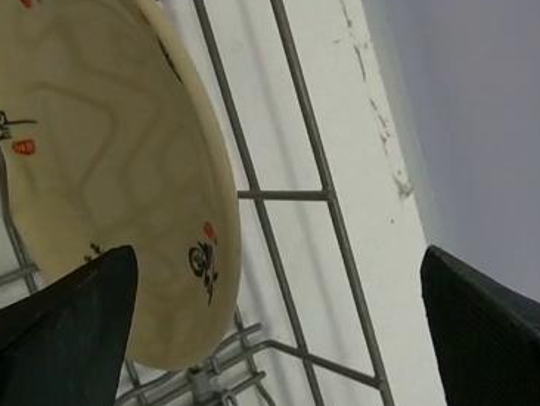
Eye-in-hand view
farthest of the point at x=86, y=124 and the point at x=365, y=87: the point at x=365, y=87
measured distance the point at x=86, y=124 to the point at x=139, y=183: 3.0 cm
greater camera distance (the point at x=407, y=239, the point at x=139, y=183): the point at x=407, y=239
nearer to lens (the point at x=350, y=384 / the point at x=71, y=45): the point at x=71, y=45
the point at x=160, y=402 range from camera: 28.4 cm
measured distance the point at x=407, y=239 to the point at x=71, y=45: 25.7 cm
